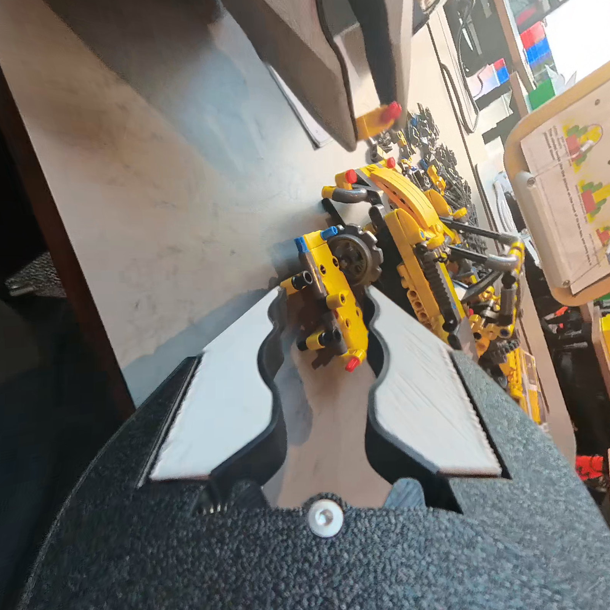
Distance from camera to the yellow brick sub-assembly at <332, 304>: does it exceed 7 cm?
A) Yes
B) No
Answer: A) Yes
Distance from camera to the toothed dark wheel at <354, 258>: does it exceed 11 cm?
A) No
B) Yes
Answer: B) Yes
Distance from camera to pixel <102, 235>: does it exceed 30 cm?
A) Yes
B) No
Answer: B) No
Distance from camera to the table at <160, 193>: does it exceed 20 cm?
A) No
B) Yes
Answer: A) No
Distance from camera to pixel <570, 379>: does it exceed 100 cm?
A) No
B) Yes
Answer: B) Yes
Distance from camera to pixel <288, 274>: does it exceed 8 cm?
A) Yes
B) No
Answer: A) Yes
